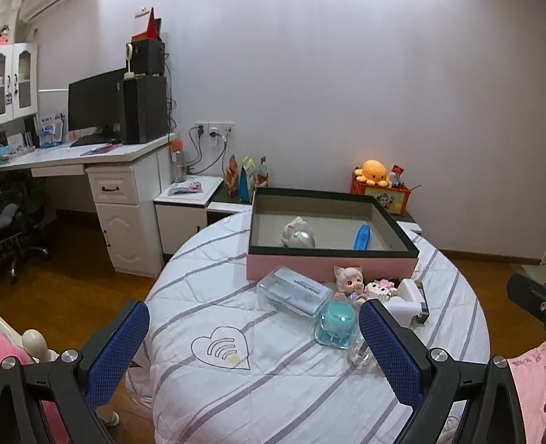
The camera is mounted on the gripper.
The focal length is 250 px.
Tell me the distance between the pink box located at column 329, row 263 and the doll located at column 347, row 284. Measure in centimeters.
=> 4.3
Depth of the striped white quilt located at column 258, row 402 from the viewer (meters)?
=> 0.206
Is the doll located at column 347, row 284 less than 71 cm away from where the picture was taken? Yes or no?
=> yes
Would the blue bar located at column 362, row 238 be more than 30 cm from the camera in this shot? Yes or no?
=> yes
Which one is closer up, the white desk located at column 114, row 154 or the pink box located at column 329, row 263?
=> pink box
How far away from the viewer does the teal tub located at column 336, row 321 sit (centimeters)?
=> 28.7
